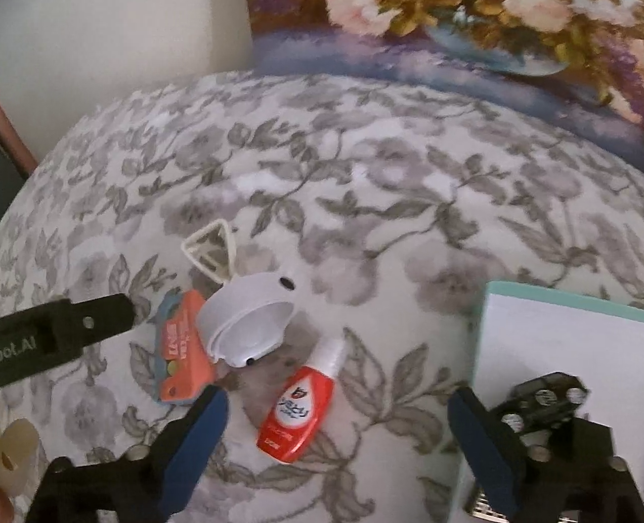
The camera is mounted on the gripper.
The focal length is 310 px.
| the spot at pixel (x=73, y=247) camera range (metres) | 0.264 |
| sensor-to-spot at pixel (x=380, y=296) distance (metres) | 0.191 |
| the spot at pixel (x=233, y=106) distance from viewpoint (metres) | 0.347 |
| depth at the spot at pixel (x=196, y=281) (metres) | 0.216 |
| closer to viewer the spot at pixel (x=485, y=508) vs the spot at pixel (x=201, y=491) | spot at pixel (x=485, y=508) |
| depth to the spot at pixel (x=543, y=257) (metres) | 0.188 |
